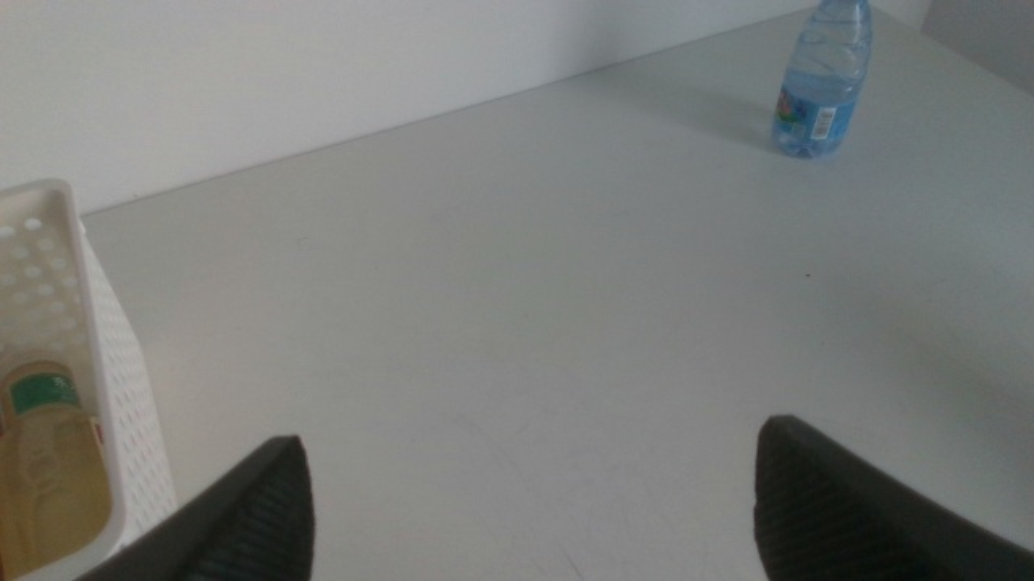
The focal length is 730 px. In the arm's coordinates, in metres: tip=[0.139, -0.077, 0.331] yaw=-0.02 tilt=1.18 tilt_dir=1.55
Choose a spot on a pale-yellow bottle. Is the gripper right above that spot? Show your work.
Pale-yellow bottle: at (49, 460)
Where the gripper would land: below the picture
Gap right in the picture ≈ -0.252 m
Gap up in the picture ≈ 0.154 m
Picture right, in the arm's axes = (cos(yaw), sin(yaw)) = (cos(-0.02), sin(-0.02)) = (1.000, -0.020)
Picture up, in the arm's axes = (-sin(yaw), cos(yaw)) = (0.020, 1.000)
Move = gap right × picture right + gap up × picture up = -0.252 × (1.000, -0.020) + 0.154 × (0.020, 1.000) = (-0.249, 0.159) m
Goal = tip + move = (0.139, -0.077) + (-0.249, 0.159) = (-0.110, 0.082) m
Length of the move = √((-0.249)² + 0.159²) = 0.295 m
Lined up (within 0.02 m)? 0.295 ≥ 0.02, so no
